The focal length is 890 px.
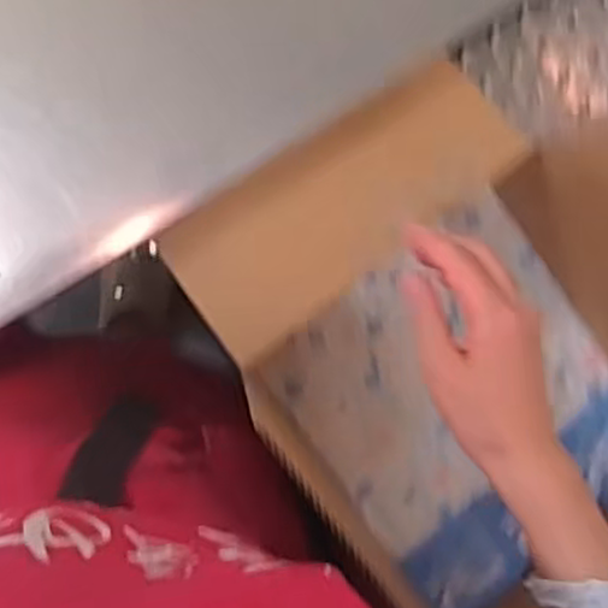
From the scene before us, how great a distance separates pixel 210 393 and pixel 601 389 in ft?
1.206

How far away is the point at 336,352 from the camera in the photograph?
30.47 inches

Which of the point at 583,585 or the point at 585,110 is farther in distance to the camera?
the point at 585,110

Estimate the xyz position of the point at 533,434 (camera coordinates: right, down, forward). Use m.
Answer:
(0.124, 0.069, 0.474)

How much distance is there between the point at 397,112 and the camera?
61.7 cm

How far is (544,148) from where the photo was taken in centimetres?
61.6

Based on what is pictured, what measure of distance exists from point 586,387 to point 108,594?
580mm

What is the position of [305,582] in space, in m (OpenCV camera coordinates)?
(0.001, 0.110, 0.362)

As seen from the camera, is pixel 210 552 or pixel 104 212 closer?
pixel 210 552

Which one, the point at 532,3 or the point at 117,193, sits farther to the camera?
the point at 532,3

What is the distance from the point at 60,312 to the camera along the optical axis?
1356 millimetres

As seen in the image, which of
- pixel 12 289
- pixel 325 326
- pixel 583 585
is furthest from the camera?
pixel 325 326

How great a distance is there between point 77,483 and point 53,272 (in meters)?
0.158

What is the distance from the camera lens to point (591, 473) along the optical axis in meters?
0.819

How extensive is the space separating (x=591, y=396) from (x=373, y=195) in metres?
0.326

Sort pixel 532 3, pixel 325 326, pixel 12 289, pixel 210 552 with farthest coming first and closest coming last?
1. pixel 532 3
2. pixel 325 326
3. pixel 12 289
4. pixel 210 552

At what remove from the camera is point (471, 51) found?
924 mm

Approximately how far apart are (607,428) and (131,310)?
0.719 meters

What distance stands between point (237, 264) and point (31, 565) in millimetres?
308

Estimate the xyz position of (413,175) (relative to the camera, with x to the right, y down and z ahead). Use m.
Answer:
(0.080, -0.094, 0.633)

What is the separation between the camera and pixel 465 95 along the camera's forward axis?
620 mm

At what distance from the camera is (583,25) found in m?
0.925

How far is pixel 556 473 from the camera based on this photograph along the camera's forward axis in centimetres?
47.5
